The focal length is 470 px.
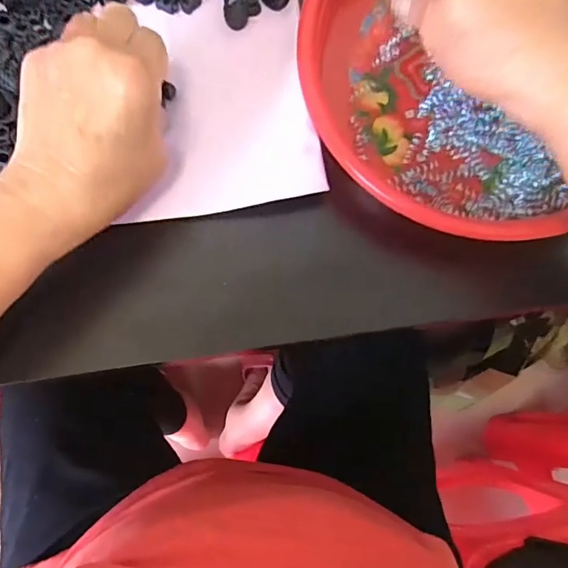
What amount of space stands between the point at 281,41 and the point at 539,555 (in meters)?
0.638

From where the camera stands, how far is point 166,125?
34.0 centimetres

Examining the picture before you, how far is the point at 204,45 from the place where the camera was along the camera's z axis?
1.185ft

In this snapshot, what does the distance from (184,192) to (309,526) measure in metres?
0.229

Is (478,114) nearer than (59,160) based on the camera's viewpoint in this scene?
No

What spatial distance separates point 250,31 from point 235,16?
0.016 m

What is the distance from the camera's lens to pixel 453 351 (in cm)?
73.3

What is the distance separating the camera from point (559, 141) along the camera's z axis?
270 mm

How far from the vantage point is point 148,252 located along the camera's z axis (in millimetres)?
319

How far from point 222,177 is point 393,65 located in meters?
0.138

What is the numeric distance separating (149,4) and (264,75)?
9.8 cm

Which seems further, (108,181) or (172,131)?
(172,131)

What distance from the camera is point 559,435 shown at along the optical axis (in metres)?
1.001

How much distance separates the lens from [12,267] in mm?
231

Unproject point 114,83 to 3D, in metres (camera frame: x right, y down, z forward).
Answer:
(-0.085, -0.092, 0.249)

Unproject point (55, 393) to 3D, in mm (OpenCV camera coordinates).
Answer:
(-232, 113, 443)

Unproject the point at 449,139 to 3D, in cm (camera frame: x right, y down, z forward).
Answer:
(10.3, -8.5, 34.4)

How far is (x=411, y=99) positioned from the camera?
0.355m

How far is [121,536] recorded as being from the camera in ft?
0.979

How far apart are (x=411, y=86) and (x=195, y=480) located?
33.6cm

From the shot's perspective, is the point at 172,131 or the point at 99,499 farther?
the point at 99,499

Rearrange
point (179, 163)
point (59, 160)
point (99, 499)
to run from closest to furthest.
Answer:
point (59, 160), point (179, 163), point (99, 499)

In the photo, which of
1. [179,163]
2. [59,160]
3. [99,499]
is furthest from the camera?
[99,499]
